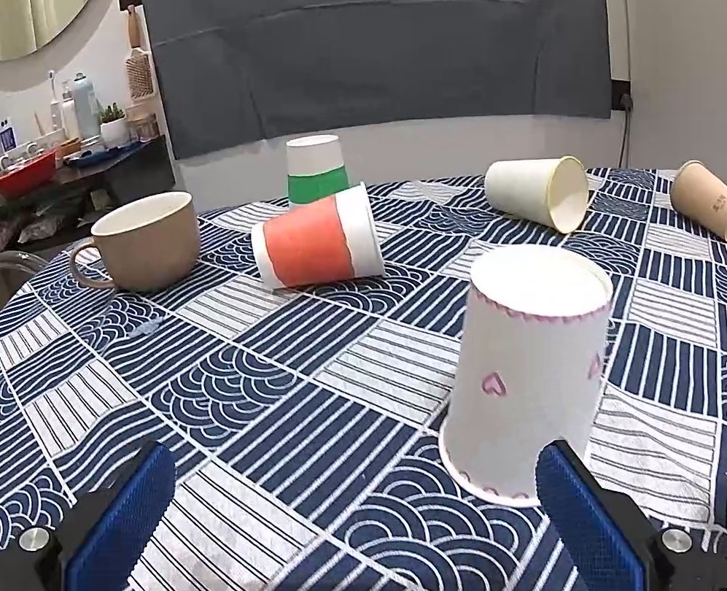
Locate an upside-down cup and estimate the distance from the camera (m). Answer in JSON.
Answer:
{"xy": [316, 168], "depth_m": 0.425}

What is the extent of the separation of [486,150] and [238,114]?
61.8 centimetres

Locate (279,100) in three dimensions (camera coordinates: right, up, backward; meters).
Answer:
(-0.194, 0.462, -0.980)

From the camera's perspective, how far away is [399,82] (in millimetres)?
980

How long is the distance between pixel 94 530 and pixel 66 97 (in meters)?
1.197

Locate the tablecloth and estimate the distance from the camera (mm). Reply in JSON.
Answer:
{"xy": [281, 398], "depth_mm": 243}

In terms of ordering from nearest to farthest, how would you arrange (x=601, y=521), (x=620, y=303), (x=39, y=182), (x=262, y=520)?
(x=601, y=521) < (x=262, y=520) < (x=620, y=303) < (x=39, y=182)

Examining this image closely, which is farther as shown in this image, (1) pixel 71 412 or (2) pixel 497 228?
(2) pixel 497 228

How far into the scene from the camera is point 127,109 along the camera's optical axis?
0.932m

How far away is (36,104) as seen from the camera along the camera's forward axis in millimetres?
861

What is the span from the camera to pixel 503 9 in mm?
900

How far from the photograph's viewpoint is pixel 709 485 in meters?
0.151

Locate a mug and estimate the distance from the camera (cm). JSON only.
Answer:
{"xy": [143, 241], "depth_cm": 33.8}

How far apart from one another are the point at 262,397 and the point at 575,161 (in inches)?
13.66

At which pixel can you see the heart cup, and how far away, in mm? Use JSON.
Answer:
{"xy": [526, 380], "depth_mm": 144}

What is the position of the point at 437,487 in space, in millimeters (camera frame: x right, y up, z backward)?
(33, -83, -182)

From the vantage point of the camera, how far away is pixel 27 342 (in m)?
0.321

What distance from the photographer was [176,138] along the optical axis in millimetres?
1003

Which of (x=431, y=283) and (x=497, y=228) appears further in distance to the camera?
(x=497, y=228)

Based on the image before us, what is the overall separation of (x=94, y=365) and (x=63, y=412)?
0.163ft

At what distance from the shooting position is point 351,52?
0.936m
